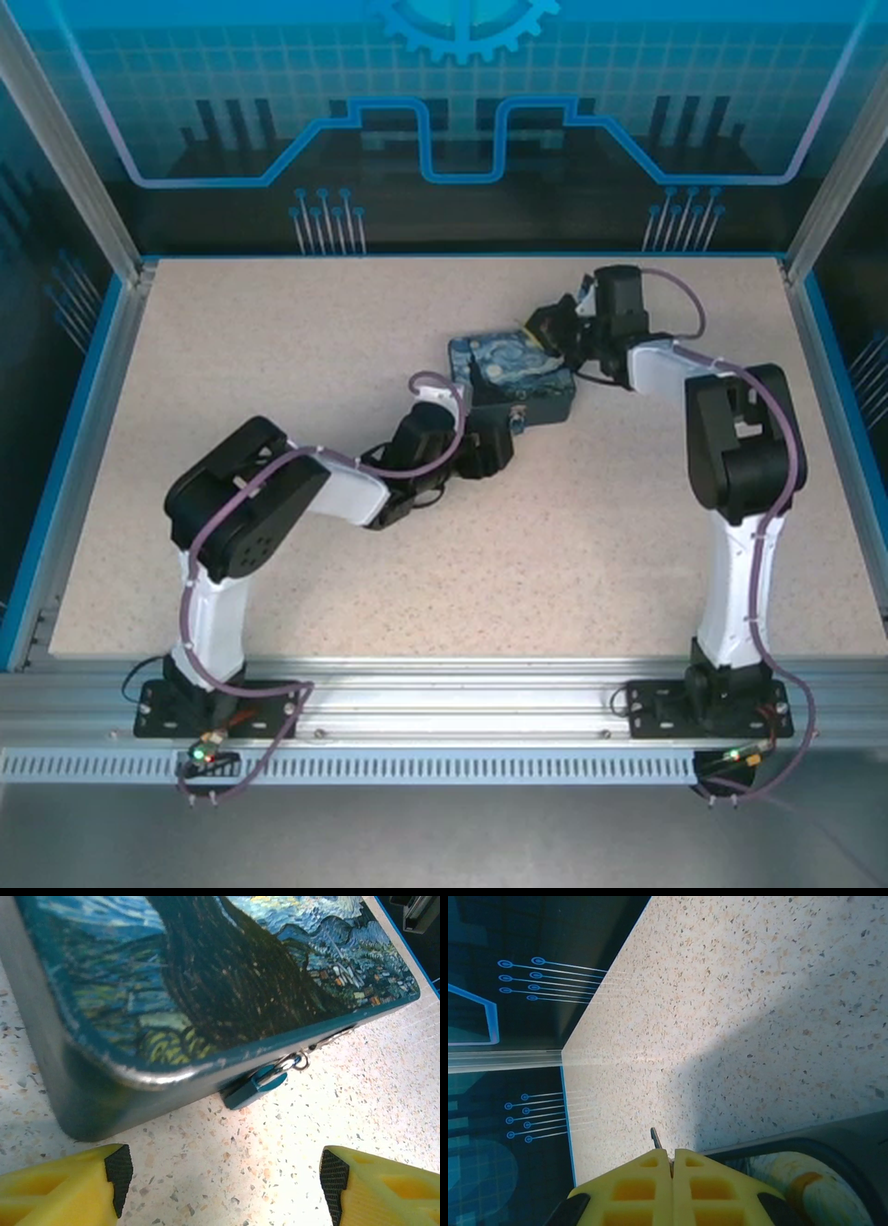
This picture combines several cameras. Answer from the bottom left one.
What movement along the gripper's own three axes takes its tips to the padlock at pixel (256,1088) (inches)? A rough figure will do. Right 1 inch, up 0 inches, forward 1 inch.
